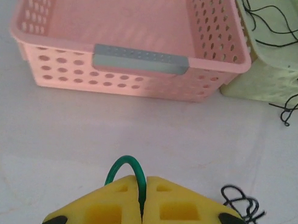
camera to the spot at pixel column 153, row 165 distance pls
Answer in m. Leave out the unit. 0.239
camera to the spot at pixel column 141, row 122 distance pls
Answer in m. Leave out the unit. 0.257
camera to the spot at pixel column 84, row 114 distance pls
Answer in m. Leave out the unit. 0.244
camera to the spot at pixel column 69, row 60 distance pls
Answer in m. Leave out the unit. 0.201
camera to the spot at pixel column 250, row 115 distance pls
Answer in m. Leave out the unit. 0.301
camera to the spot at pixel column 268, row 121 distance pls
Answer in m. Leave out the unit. 0.303
